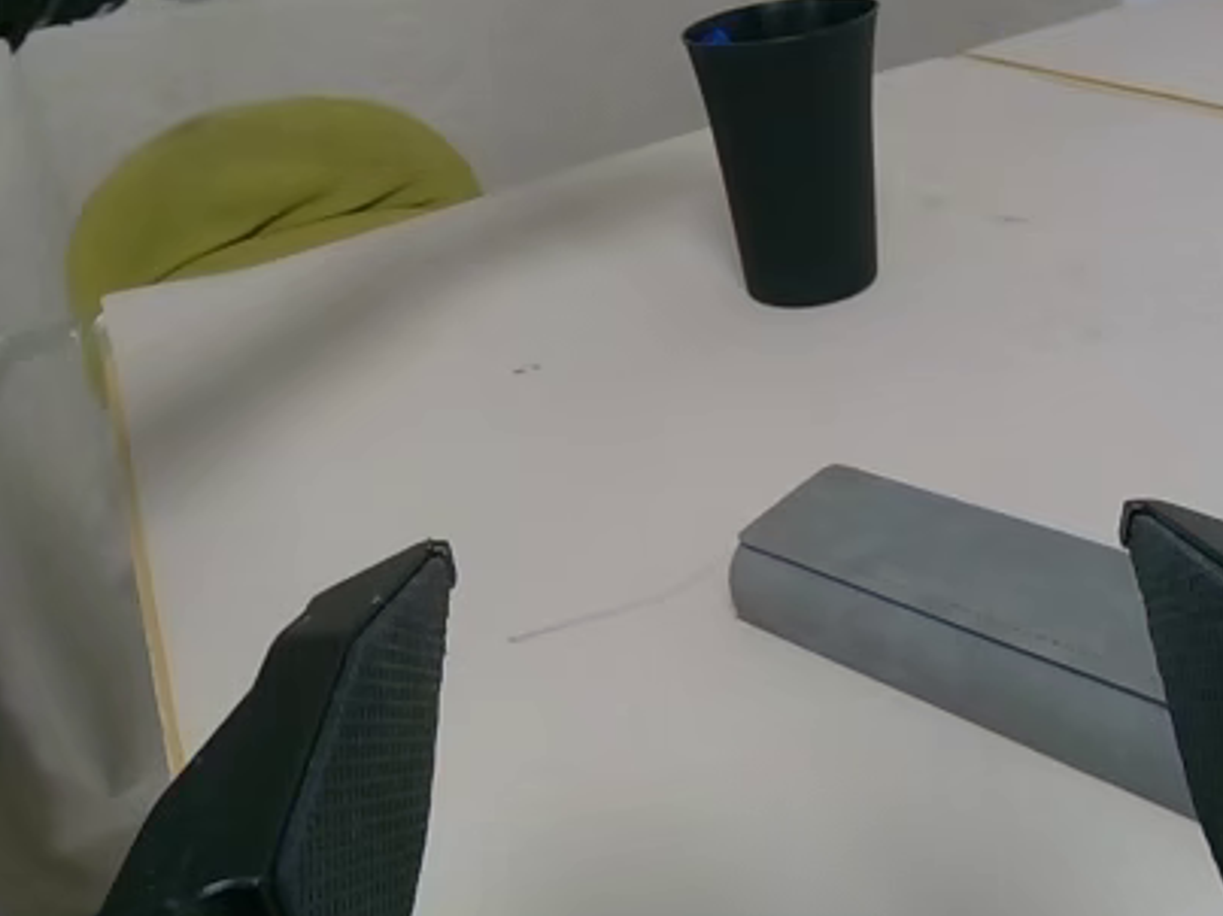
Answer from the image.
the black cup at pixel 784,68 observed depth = 46.9cm.
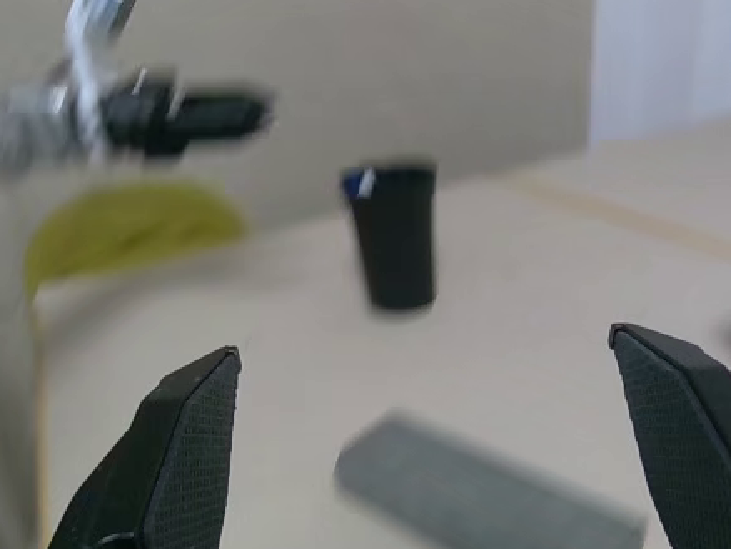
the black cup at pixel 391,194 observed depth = 51.2cm.
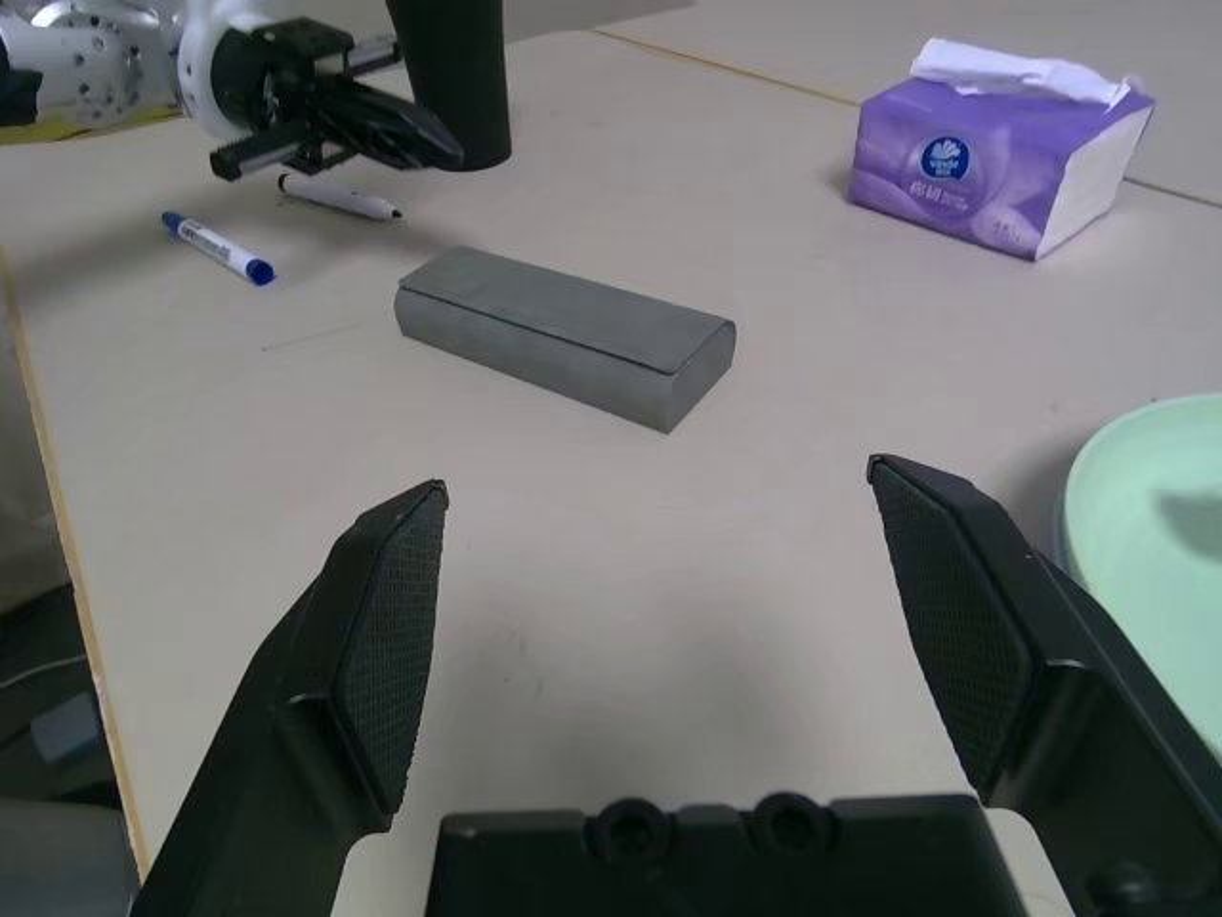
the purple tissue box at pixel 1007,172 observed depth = 38.1cm.
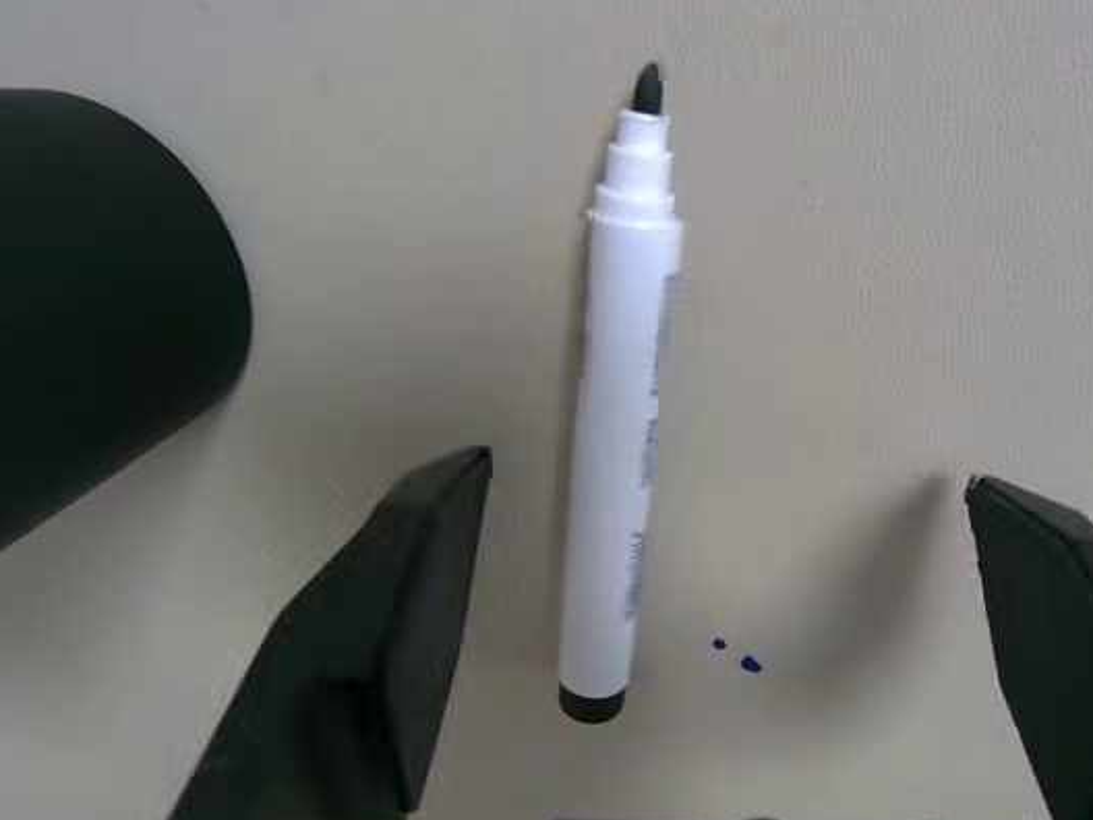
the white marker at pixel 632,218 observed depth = 12.4cm.
